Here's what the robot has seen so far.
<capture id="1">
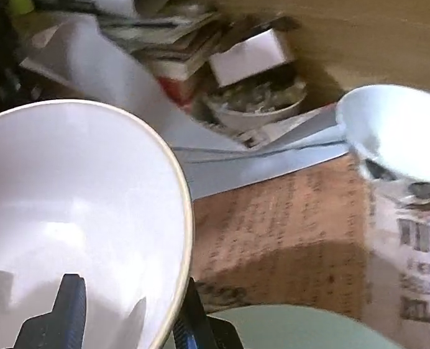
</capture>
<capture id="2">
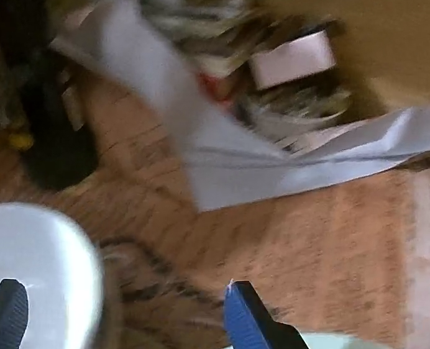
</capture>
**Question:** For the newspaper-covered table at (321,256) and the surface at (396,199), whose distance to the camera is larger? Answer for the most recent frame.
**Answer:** The surface at (396,199)

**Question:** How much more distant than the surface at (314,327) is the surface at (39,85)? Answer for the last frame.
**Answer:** 65mm

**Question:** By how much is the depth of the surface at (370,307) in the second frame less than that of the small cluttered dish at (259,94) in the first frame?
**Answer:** 140mm

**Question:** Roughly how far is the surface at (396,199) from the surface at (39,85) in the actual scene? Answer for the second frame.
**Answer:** 309mm

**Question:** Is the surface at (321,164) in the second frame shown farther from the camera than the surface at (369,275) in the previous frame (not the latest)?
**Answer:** Yes

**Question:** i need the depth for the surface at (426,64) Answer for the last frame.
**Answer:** 340mm

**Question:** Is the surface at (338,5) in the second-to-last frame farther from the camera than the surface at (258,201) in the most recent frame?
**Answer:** Yes

